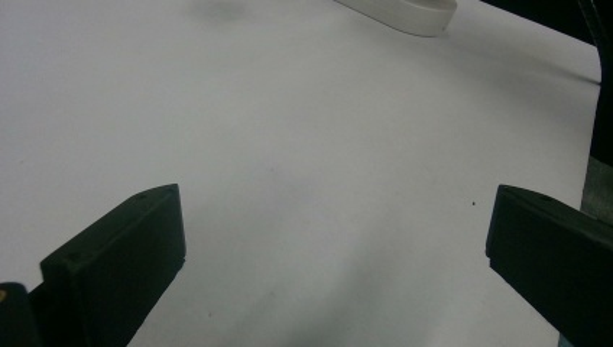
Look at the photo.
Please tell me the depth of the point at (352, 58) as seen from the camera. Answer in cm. Somewhere near 29.7 cm.
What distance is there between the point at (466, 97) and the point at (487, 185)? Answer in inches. approx 4.3 in
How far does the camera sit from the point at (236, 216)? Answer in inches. It's roughly 6.5 in from the lens.
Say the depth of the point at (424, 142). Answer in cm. Close to 23.5 cm.
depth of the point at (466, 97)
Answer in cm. It's roughly 28.9 cm from the lens.
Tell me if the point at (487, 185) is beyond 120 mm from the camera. Yes
